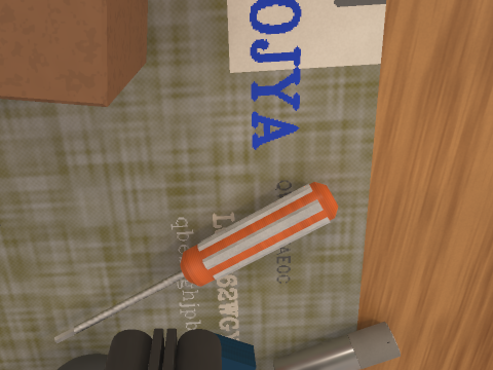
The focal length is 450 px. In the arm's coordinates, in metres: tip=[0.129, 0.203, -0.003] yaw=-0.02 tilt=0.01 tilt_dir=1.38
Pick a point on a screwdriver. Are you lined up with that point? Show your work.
Screwdriver: at (239, 244)
Going straight down, the gripper lands at: (182, 219)
Error right in the picture ≈ 0.021 m
Error up in the picture ≈ -0.002 m
Picture right, in the arm's axes = (cos(yaw), sin(yaw)) = (cos(-0.02), sin(-0.02)) = (1.000, -0.020)
Picture up, in the arm's axes = (-sin(yaw), cos(yaw)) = (0.020, 1.000)
Move = error right × picture right + error up × picture up = 0.021 × (1.000, -0.020) + (-0.002) × (0.020, 1.000) = (0.021, -0.002) m
Target = tip + move = (0.129, 0.203) + (0.021, -0.002) = (0.150, 0.201) m
Length of the move = √(0.021² + (-0.002)²) = 0.021 m
Lined up (within 0.02 m)? 0.021 ≥ 0.02, so no
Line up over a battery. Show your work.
Battery: at (345, 352)
Going straight down, the gripper lands at: (182, 219)
Error right in the picture ≈ 0.065 m
Error up in the picture ≈ -0.055 m
Picture right, in the arm's axes = (cos(yaw), sin(yaw)) = (cos(-0.02), sin(-0.02)) = (1.000, -0.020)
Picture up, in the arm's axes = (-sin(yaw), cos(yaw)) = (0.020, 1.000)
Move = error right × picture right + error up × picture up = 0.065 × (1.000, -0.020) + (-0.055) × (0.020, 1.000) = (0.064, -0.056) m
Target = tip + move = (0.129, 0.203) + (0.064, -0.056) = (0.193, 0.147) m
Length of the move = √(0.064² + (-0.056)²) = 0.085 m
Lined up before the move (within 0.02 m)? 0.085 ≥ 0.02, so no
